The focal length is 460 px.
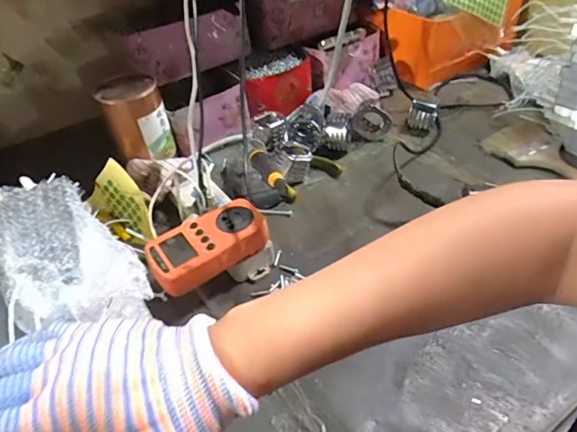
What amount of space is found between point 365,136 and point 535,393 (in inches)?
17.16

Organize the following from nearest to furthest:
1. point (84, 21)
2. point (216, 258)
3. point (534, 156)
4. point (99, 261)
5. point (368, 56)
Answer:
point (99, 261), point (216, 258), point (534, 156), point (84, 21), point (368, 56)

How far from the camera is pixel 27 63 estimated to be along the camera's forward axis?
746 mm

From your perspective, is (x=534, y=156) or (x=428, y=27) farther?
(x=428, y=27)

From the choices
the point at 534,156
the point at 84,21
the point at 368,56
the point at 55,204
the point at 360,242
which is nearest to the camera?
the point at 55,204

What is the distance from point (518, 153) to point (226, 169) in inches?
16.55

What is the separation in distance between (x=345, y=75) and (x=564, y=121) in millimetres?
362

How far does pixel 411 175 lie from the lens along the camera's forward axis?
63.6 cm

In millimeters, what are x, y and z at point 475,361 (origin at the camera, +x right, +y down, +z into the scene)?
(178, 139, 431)

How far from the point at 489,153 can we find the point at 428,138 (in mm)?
94

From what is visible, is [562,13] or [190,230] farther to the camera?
[562,13]

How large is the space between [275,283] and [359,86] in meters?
0.436

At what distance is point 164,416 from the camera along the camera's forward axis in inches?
8.05

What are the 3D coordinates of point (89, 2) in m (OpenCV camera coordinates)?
(-0.322, -0.346, 0.744)

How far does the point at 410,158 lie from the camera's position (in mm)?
666

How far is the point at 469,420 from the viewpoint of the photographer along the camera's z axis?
39.8 cm

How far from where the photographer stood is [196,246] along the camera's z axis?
48.8 cm

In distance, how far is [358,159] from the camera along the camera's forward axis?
674 mm

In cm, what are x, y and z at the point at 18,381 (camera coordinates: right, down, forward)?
(-12.5, 7.7, 21.3)

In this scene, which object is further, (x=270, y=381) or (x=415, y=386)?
(x=415, y=386)

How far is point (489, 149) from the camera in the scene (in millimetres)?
666

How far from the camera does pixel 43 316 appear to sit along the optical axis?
1.000 feet

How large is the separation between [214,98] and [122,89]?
138 millimetres
